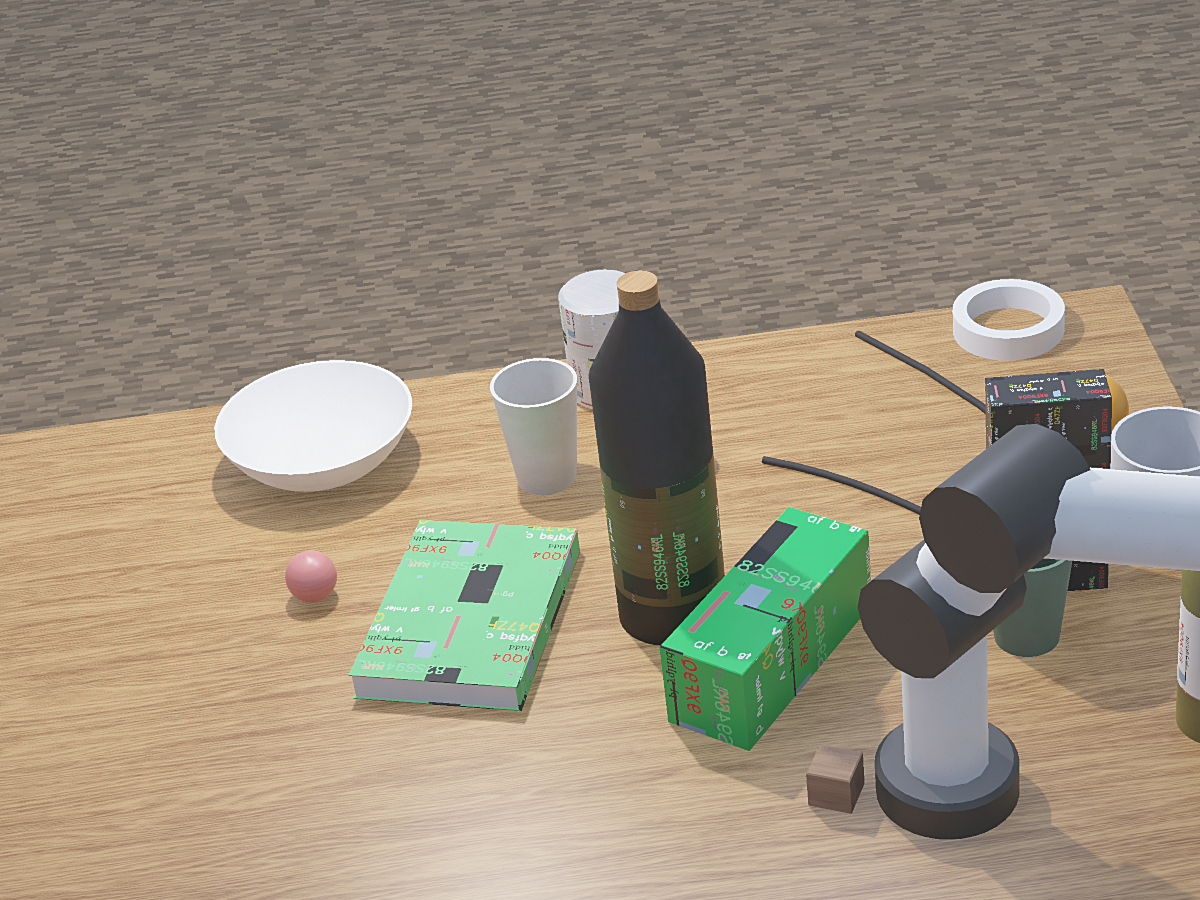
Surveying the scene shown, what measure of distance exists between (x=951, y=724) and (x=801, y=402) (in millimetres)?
556

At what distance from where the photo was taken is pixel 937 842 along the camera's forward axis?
1.712 m

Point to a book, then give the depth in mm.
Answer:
(467, 615), 1936 mm

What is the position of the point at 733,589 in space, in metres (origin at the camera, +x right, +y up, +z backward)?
(0.102, -0.106, -1.846)

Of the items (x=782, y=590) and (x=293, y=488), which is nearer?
(x=782, y=590)

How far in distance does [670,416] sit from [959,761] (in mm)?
329

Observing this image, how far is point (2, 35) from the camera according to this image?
5209 millimetres

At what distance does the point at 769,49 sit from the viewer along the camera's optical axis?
4.775 metres

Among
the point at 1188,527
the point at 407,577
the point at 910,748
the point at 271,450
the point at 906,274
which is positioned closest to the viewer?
the point at 1188,527

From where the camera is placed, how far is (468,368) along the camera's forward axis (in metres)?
3.944

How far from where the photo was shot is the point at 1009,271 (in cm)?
401.6

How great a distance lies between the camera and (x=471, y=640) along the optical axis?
191.0cm

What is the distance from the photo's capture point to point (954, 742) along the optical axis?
1684mm

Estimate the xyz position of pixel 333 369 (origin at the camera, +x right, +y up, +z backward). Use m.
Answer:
(-0.243, 0.074, -2.216)

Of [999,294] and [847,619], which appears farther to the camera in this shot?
[999,294]

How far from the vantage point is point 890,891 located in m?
1.678

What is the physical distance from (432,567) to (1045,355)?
0.606 meters

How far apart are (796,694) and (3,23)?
3863 mm

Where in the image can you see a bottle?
(655, 464)
